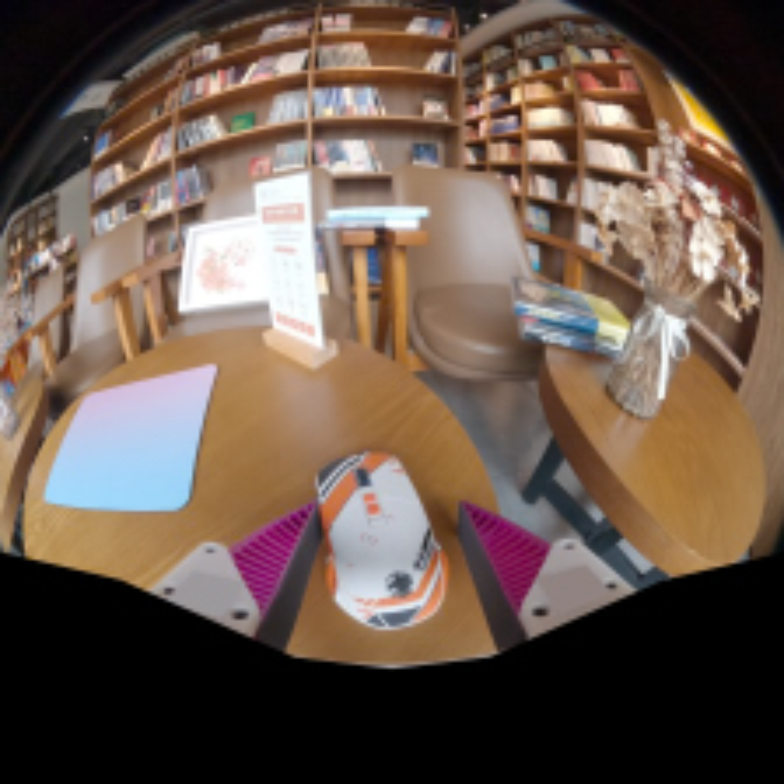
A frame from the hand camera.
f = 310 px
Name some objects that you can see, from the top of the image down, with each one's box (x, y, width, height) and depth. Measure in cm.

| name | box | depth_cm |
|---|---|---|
| stack of books | [315, 140, 67, 35] | 128.4 |
| stack of books | [273, 140, 35, 32] | 122.7 |
| brown leather chair | [392, 164, 150, 218] | 66.8 |
| brown leather chair | [164, 168, 186, 172] | 72.6 |
| white table sign | [256, 172, 70, 174] | 27.2 |
| stack of books | [322, 206, 108, 25] | 56.1 |
| framed picture | [178, 217, 92, 95] | 73.6 |
| stack of books | [511, 276, 119, 81] | 39.2 |

